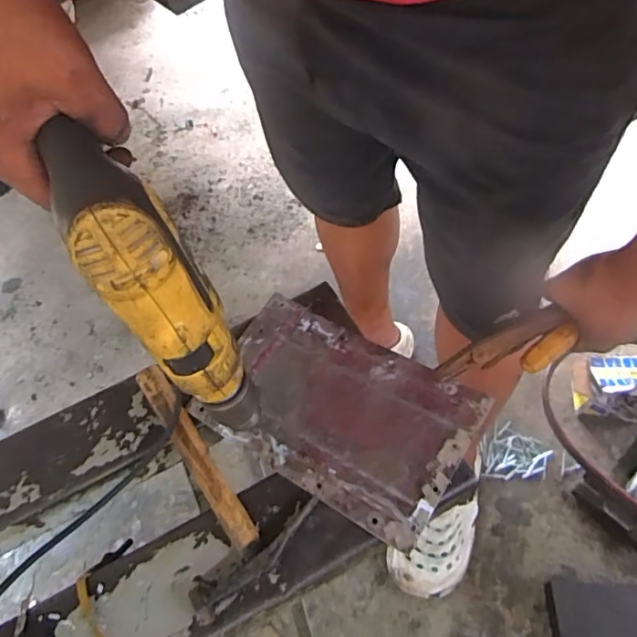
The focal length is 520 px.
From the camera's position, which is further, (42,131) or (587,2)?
(587,2)

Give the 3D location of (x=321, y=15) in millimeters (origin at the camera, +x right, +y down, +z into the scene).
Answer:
(3, -251, 435)

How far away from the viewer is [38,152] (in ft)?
0.958

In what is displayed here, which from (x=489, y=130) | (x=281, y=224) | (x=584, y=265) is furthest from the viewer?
(x=281, y=224)

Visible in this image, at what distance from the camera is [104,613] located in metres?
0.434

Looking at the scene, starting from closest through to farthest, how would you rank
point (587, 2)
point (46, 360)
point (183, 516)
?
1. point (587, 2)
2. point (183, 516)
3. point (46, 360)

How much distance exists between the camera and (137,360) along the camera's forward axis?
1.156 m

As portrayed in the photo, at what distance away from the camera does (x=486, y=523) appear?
91.9cm

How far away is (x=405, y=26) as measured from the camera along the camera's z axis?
414 mm

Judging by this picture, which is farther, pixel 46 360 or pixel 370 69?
pixel 46 360

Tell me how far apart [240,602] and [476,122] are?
1.423 ft

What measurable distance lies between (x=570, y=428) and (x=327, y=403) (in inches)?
26.22

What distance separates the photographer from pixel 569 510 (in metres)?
0.915

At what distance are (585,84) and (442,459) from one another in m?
0.320

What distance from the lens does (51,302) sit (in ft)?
4.033

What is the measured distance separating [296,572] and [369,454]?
11.8cm

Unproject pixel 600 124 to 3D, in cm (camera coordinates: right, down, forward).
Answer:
(21.9, -15.0, 40.6)

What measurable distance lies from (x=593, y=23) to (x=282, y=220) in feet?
3.259

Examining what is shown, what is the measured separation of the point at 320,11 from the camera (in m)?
0.432

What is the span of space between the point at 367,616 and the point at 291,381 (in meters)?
0.541

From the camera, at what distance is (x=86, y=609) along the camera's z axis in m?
0.435

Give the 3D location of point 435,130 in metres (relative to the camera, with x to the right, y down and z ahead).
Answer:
(0.100, -0.160, 0.448)

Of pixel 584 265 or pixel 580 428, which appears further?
pixel 580 428
